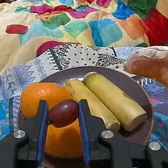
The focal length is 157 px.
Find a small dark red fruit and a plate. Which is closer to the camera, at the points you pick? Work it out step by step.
Small dark red fruit: at (63, 113), depth: about 11.4 cm
Plate: at (143, 95), depth: about 21.5 cm
Compare the depths: 11.4 < 21.5
Answer: small dark red fruit
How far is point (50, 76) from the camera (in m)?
0.282
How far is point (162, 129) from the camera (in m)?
0.183
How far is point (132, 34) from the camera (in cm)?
51.0
